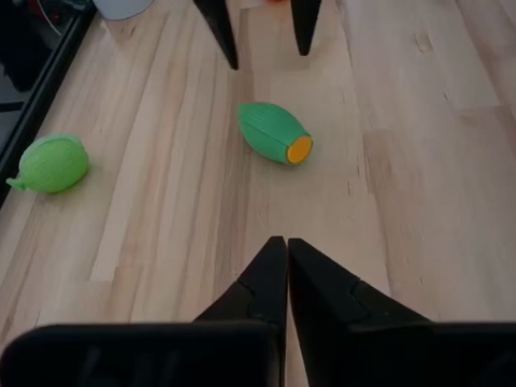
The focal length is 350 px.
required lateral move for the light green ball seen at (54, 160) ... Left
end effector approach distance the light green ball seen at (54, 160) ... 243 millimetres
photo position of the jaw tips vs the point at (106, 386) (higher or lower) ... Higher
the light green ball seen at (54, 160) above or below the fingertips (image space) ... Above
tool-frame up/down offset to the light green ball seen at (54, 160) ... Down by 29 millimetres
